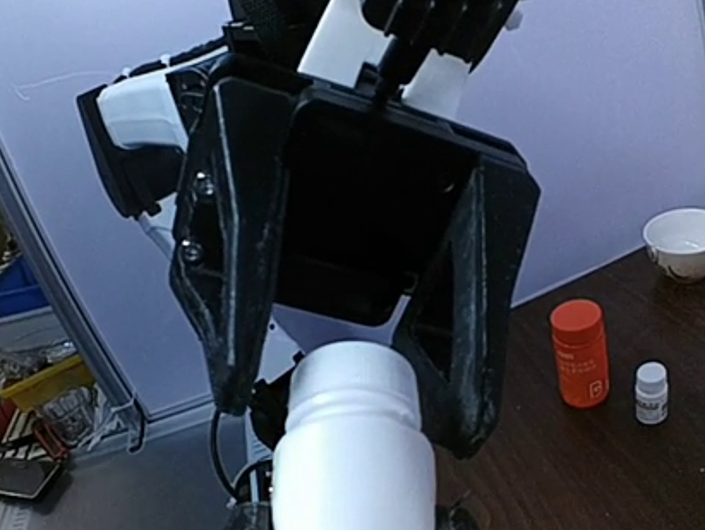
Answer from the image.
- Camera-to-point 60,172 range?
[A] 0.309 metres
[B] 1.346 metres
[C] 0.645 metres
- [C] 0.645 metres
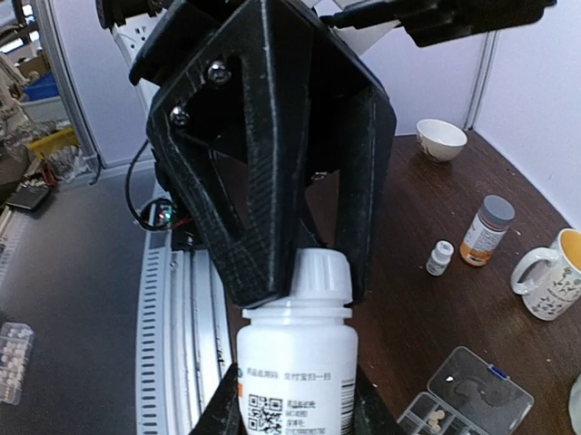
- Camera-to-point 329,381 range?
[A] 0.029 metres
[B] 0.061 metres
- [B] 0.061 metres
